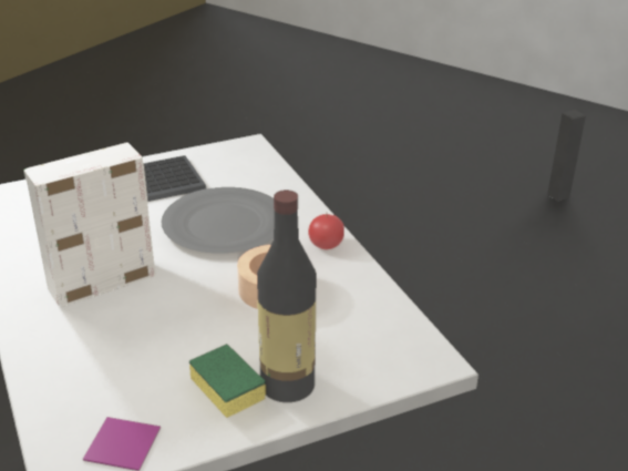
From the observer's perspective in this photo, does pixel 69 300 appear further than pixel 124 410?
Yes

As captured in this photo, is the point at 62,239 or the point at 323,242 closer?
the point at 62,239

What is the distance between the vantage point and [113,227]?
1327 millimetres

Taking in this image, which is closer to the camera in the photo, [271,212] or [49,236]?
[49,236]

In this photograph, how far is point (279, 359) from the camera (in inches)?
44.65

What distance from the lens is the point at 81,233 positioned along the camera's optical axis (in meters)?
1.300

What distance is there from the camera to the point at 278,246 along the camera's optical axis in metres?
1.066

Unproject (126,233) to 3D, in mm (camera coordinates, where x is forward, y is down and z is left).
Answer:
(1345, -3, 290)

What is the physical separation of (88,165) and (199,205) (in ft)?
1.121

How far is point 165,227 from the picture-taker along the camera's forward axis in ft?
4.966

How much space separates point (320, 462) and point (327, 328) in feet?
2.913

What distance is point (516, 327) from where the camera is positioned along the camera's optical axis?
253.9 centimetres

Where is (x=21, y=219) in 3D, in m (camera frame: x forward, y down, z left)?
(1.556, -0.028, 0.525)

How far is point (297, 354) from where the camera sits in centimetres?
113.1

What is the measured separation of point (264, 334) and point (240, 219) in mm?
461

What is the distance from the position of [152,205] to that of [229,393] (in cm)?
56.4

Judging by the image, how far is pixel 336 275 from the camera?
1.423 meters
